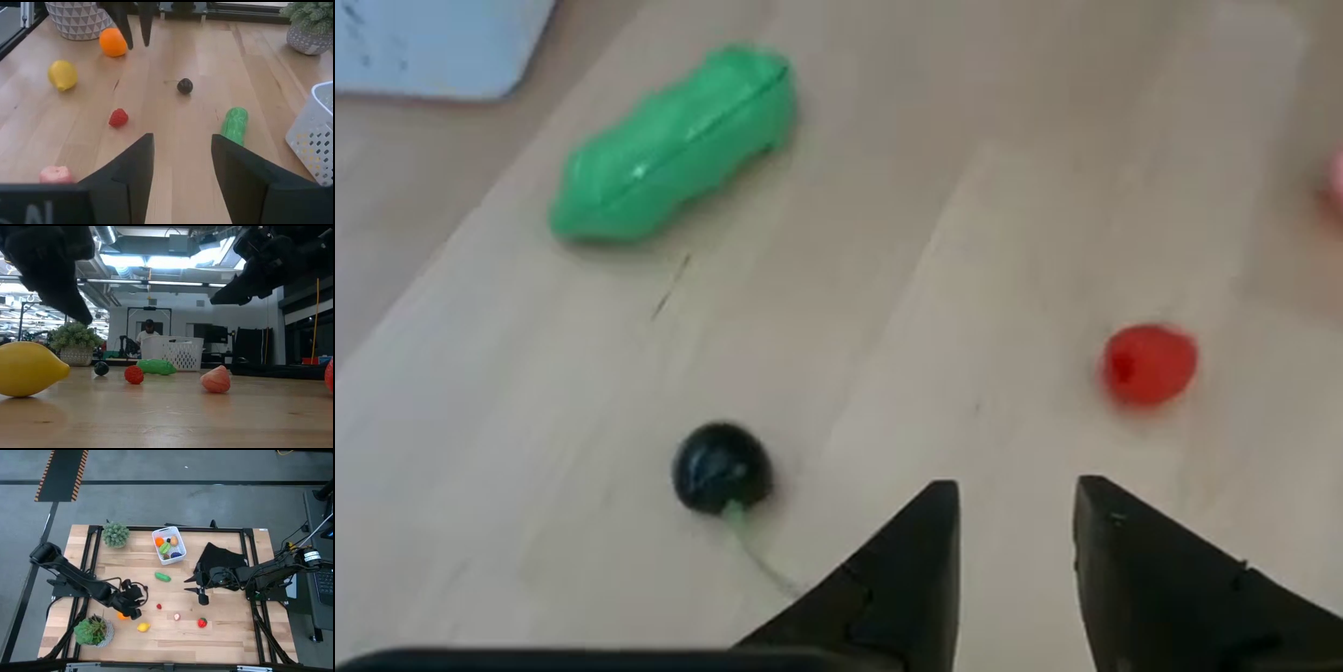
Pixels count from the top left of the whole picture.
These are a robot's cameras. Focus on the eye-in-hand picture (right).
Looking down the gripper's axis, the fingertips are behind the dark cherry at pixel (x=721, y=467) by 58 mm.
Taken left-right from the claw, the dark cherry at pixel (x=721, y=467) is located 63 mm left.
